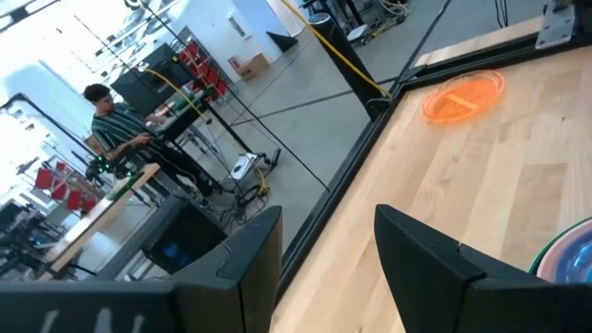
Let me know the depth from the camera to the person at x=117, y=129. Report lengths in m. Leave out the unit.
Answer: 2.59
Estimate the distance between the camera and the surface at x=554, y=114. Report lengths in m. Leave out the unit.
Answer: 0.46
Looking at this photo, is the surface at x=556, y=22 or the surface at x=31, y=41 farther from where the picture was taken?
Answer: surface at x=31, y=41
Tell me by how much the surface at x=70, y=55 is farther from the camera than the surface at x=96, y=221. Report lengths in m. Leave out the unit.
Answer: 1.72
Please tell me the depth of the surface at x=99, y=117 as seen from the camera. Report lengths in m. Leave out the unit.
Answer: 2.52
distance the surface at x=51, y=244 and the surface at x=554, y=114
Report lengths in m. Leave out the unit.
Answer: 3.22
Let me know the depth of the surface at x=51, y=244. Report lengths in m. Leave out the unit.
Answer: 2.44
